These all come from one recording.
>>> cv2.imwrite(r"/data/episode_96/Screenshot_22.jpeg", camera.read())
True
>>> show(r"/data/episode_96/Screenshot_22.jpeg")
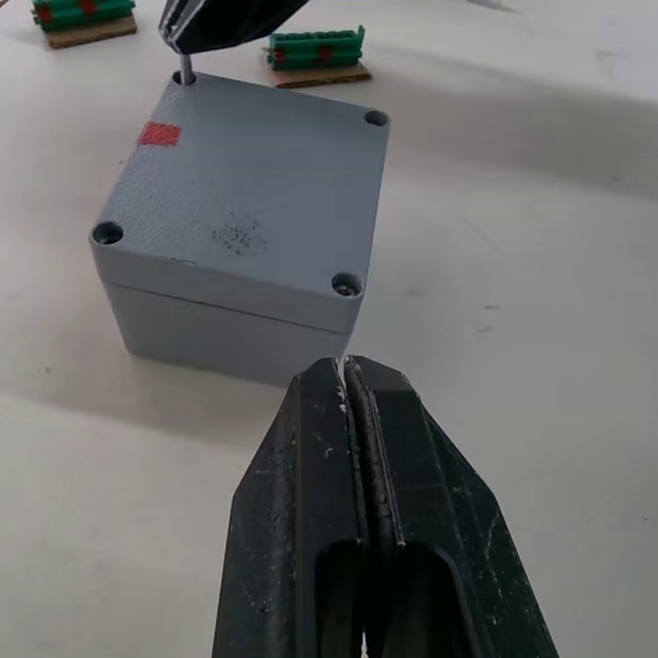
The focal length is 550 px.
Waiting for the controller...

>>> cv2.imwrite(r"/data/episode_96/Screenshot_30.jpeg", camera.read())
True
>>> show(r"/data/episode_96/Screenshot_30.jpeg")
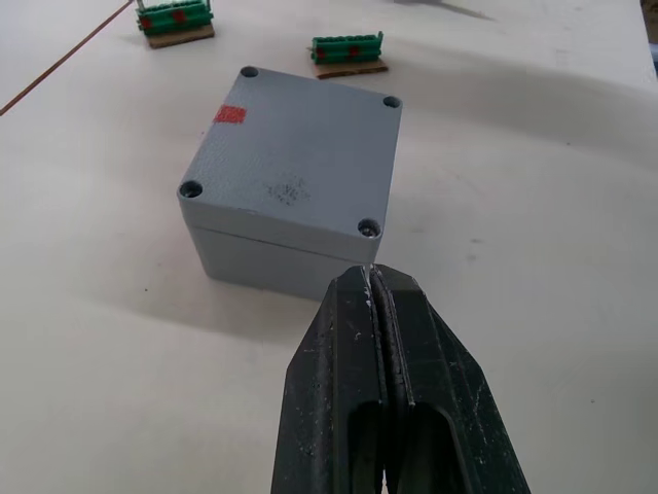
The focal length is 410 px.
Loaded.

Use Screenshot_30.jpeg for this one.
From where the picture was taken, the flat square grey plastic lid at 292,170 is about 5.8 in away.
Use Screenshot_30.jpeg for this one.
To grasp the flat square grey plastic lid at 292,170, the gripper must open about 2.8 in.
